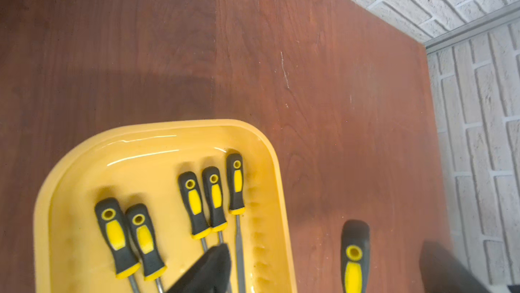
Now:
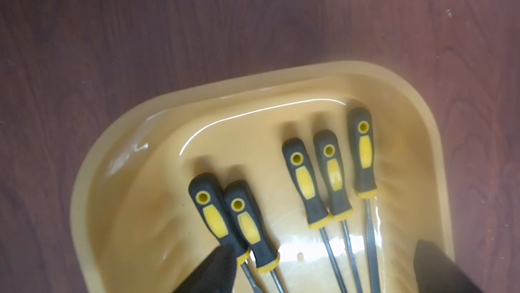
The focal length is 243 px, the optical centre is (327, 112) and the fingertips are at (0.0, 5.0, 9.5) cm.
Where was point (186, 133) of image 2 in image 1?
[101, 166]
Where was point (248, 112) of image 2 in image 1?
[155, 153]
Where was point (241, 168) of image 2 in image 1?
[141, 195]
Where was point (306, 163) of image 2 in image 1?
[196, 187]
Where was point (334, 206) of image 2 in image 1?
[214, 220]
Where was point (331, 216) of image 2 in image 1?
[211, 228]
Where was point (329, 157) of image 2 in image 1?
[214, 183]
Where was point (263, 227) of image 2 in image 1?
[156, 240]
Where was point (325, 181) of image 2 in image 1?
[208, 202]
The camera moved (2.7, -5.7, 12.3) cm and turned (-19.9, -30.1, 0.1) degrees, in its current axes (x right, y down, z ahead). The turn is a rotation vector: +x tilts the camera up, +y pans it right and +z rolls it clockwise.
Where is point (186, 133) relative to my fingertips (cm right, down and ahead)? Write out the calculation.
In image 1: (101, 166)
Lens distortion: small
Without the rotation = (101, 166) rotated by (19.9, 30.1, -0.1) degrees = (273, 76)
Shift in x = 273 - 186 = 87 px
Pixels from centre = 273 - 327 = -54 px
Depth = (focal length × move right - pixels from centre × move ahead) / shift = (243 × 2.7 - (-54) × 12.3) / 87 = (656.1 - (-664.2)) / 87 = 1320.3 / 87 = 15.2 cm
Right of the camera = (x - centre x) × depth / focal length = (186 - 327) × 15.2 / 243 = -8.8 cm
Down from the camera = (y - centre y) × depth / focal length = (133 - 112) × 15.2 / 243 = 1.3 cm
Offset = (right, down, depth) - fingertips = (-8.8, 1.3, 15.2) - (0.0, 5.0, 9.5) = (-8.8, -3.7, 5.7) cm
Between the fingers? no
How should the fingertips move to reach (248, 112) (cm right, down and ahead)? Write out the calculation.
In image 1: (155, 153)
Lens distortion: small
Without the rotation = (155, 153) rotated by (19.9, 30.1, -0.1) degrees = (305, 66)
Shift in x = 305 - 248 = 57 px
Pixels from centre = 305 - 327 = -22 px
Depth = (focal length × move right - pixels from centre × move ahead) / shift = (243 × 2.7 - (-22) × 12.3) / 57 = (656.1 - (-270.6)) / 57 = 926.7 / 57 = 16.3 cm
Right of the camera = (x - centre x) × depth / focal length = (248 - 327) × 16.3 / 243 = -5.3 cm
Down from the camera = (y - centre y) × depth / focal length = (112 - 112) × 16.3 / 243 = 0.0 cm
Offset = (right, down, depth) - fingertips = (-5.3, 0.0, 16.3) - (0.0, 5.0, 9.5) = (-5.3, -5.0, 6.8) cm
Between the fingers? no
